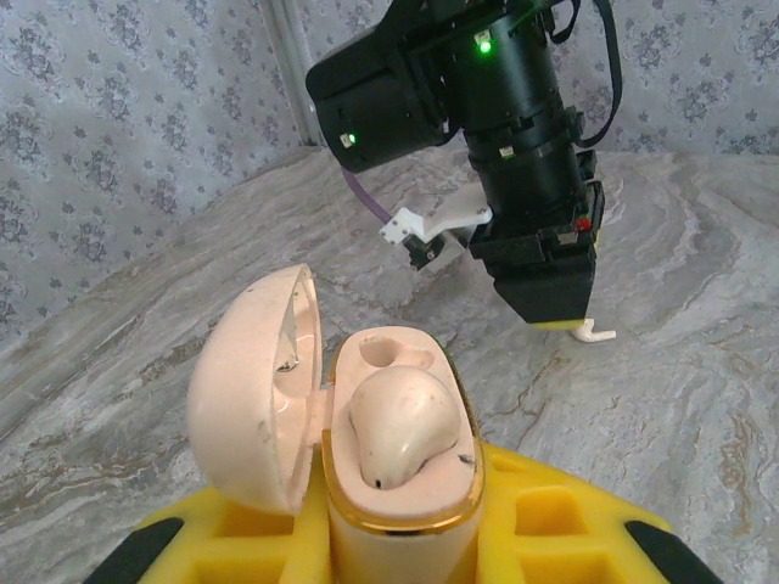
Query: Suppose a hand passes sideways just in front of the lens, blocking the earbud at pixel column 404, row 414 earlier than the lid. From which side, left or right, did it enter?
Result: right
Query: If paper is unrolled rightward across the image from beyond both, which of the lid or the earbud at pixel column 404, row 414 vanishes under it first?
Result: the lid
